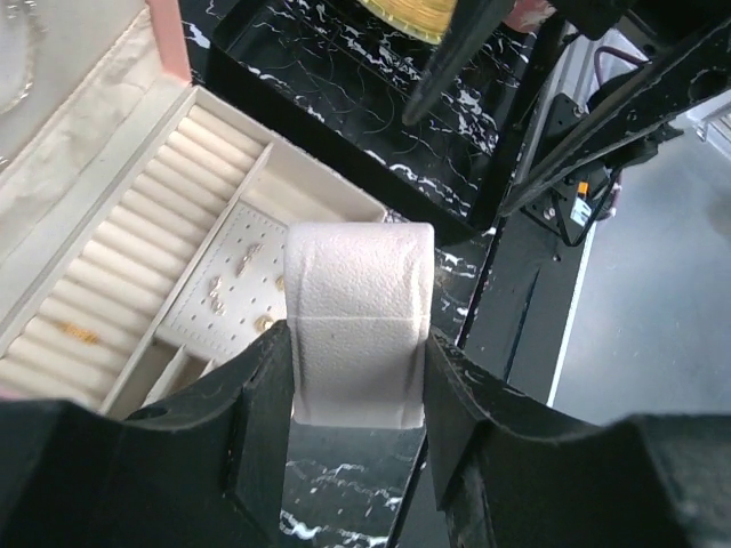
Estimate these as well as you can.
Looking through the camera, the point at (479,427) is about 7.6 cm away.
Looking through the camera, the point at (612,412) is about 52.1 cm away.
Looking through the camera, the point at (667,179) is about 66.8 cm away.
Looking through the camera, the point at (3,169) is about 20.2 cm away.
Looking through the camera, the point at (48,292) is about 25.4 cm away.
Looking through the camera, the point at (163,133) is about 29.8 cm away.
